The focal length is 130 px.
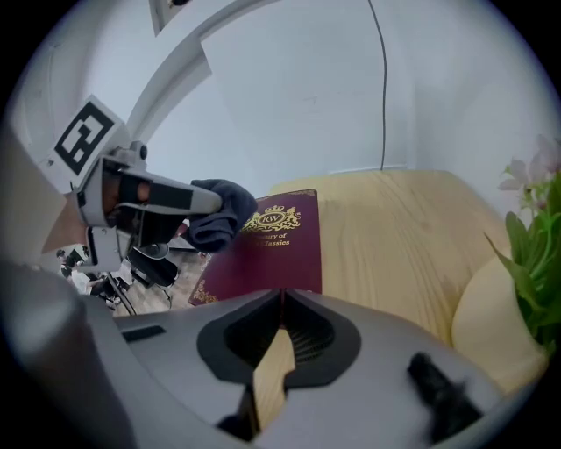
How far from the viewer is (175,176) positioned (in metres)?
0.840

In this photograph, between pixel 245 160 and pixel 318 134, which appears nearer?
pixel 318 134

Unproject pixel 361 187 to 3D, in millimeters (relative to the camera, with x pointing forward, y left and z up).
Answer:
(290, -195, 90)

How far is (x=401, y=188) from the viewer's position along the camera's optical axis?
0.245m

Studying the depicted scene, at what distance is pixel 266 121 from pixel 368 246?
53.7 cm

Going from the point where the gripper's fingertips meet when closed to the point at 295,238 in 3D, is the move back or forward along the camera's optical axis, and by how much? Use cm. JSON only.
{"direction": "forward", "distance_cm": 5.4}

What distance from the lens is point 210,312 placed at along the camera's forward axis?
6.0 cm

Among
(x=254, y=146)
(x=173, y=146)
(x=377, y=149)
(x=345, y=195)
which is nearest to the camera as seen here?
(x=345, y=195)

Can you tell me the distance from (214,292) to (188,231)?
0.075 metres

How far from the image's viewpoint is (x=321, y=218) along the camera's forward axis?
24.8cm

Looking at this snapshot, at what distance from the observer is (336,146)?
1.431 feet

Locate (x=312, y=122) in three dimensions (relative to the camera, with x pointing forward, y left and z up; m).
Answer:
(0.402, -0.110, 0.366)

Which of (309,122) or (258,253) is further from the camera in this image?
(309,122)

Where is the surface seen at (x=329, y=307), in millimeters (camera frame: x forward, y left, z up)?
(69, -28, -50)

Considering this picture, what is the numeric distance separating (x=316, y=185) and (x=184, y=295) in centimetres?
174.6

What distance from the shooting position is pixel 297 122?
0.414 m

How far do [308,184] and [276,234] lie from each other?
10.03 inches

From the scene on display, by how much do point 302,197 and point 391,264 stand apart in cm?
17.0

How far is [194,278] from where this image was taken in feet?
4.495

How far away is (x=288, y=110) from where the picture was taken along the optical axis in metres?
0.393

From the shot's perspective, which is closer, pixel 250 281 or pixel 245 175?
pixel 250 281

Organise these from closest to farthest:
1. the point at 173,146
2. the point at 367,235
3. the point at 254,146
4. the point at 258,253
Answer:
the point at 258,253, the point at 367,235, the point at 254,146, the point at 173,146

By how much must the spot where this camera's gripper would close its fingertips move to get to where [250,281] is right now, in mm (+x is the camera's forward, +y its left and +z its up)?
(24, 26, -8)

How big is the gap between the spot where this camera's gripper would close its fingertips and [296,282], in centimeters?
2.3

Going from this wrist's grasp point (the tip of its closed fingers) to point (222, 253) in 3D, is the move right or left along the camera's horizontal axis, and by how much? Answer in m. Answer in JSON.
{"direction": "left", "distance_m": 0.078}

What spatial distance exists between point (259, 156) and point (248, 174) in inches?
4.26

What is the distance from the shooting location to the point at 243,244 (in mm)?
180
